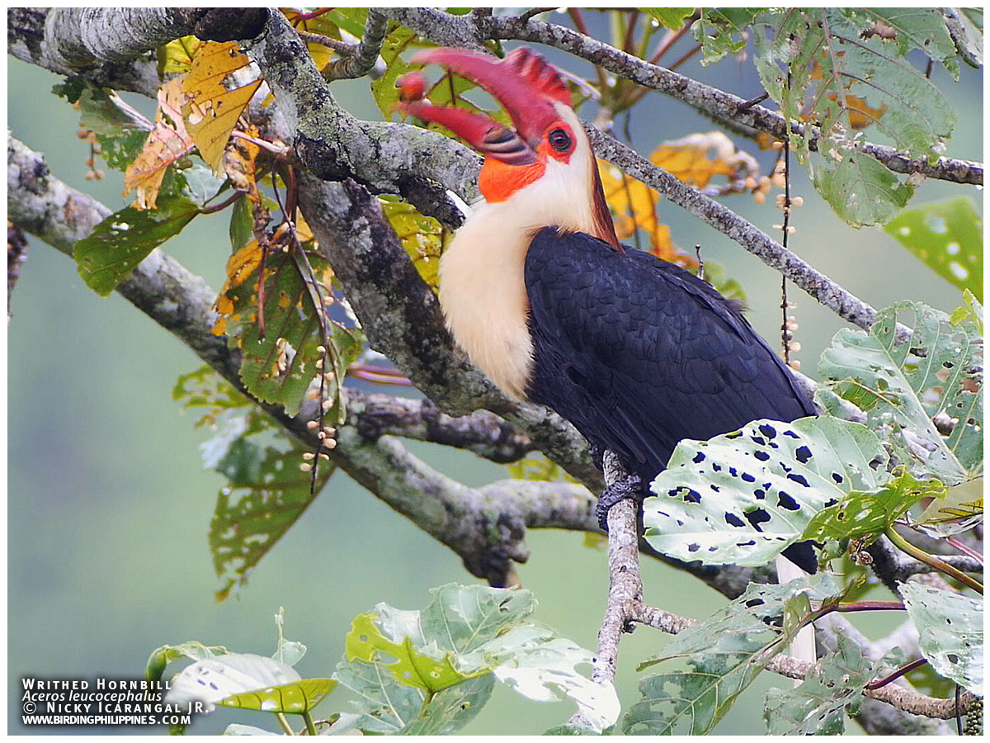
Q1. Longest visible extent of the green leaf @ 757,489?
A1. 19.5 cm.

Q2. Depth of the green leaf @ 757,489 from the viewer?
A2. 114.8 cm.

